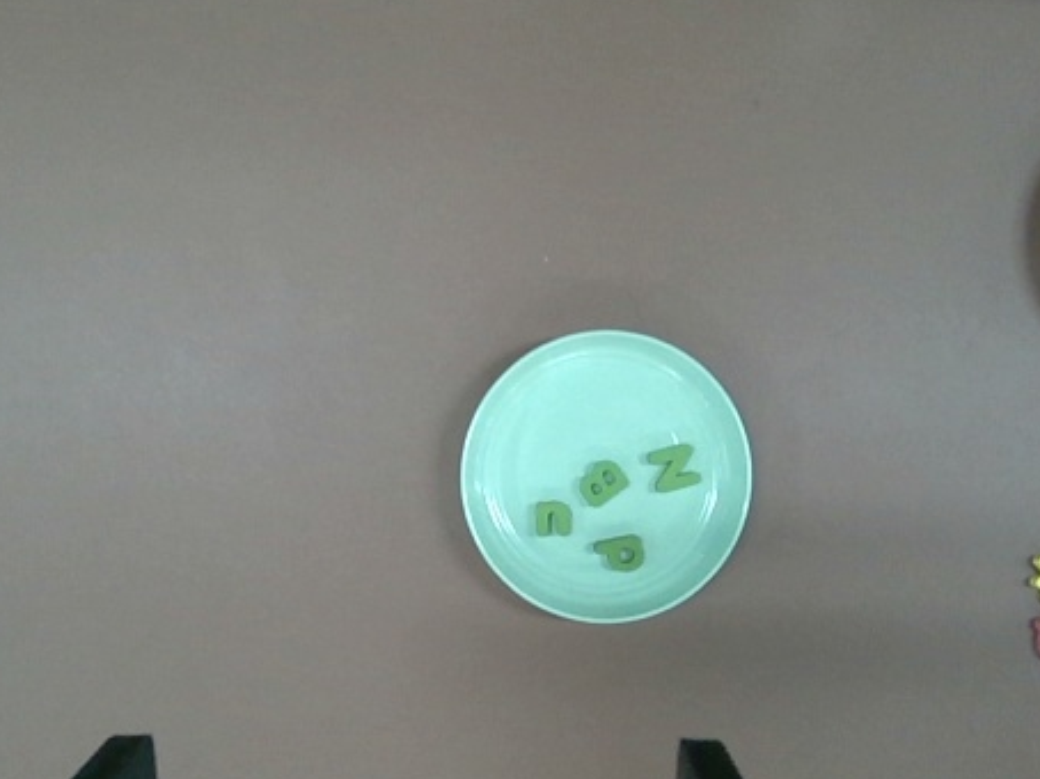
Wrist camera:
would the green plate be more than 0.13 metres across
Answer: yep
